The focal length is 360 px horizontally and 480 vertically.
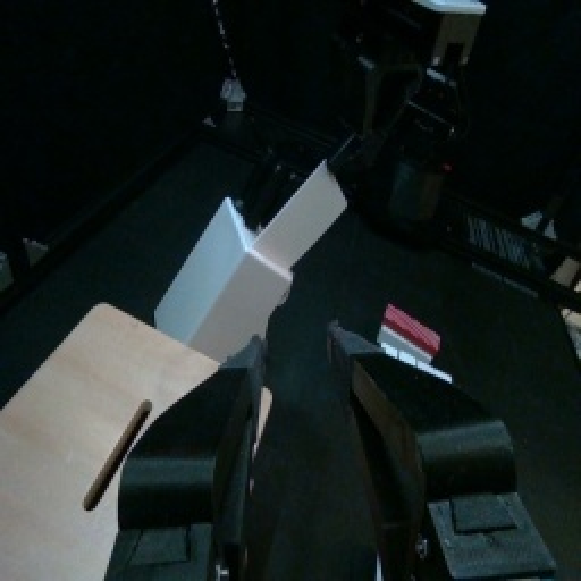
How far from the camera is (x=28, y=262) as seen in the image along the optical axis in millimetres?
395

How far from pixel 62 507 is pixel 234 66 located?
784 mm

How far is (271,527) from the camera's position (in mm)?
302

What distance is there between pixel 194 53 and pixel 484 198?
2.101 ft

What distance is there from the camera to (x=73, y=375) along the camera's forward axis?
0.216 metres

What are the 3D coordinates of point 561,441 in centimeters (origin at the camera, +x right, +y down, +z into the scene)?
(33.2, 13.7, 43.3)

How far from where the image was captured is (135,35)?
1.639 feet

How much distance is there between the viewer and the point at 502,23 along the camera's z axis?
0.642m

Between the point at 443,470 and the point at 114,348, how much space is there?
21.8cm

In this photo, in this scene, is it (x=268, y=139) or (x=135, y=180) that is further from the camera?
(x=268, y=139)

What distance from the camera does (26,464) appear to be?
0.601ft

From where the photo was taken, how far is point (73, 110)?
0.429 m

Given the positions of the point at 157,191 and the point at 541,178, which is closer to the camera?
the point at 157,191

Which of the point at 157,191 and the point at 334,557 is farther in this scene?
the point at 157,191

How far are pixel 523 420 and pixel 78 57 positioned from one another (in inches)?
25.00

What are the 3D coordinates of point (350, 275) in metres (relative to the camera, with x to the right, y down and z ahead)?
(0.088, -0.020, 0.531)

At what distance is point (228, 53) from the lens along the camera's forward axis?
76.4 cm

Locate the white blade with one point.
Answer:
(257, 248)
